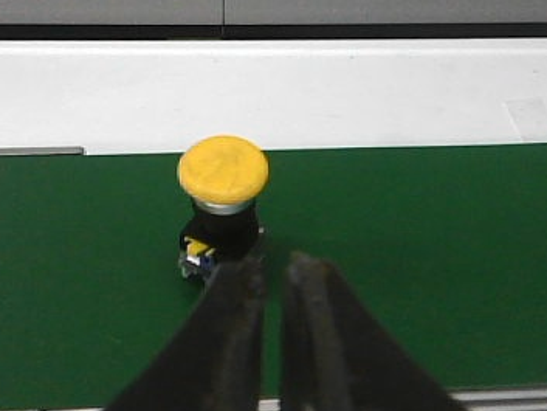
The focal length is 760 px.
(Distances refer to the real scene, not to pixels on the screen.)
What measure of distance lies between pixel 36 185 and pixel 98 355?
0.111 metres

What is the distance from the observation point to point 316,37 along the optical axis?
1.997 feet

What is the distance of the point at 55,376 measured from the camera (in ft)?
1.104

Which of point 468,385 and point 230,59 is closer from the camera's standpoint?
point 468,385

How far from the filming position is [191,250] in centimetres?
35.4

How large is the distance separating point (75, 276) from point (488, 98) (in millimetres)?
341

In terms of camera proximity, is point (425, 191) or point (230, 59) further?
point (230, 59)

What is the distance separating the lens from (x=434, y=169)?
0.422 metres

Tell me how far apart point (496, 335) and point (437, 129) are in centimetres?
21.7

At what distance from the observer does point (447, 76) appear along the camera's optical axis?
0.579 m

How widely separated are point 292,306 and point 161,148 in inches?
16.45

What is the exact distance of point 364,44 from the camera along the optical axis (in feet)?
1.979

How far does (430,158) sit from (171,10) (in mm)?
261

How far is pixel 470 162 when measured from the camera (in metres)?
0.428

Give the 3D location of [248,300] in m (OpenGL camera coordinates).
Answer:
(-0.003, -0.012, -0.102)

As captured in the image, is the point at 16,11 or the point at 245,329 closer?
the point at 245,329

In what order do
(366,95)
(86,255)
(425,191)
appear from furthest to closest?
(366,95) → (425,191) → (86,255)

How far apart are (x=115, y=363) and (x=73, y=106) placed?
0.845ft

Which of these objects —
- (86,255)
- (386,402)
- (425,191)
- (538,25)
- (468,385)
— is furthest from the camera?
(538,25)

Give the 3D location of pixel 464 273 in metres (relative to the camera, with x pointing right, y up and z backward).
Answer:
(0.094, -0.033, -0.378)

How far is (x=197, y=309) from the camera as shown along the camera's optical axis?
0.101 metres

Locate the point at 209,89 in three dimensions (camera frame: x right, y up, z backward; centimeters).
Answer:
(-4.7, 8.7, -56.1)

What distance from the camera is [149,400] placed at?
0.255 ft
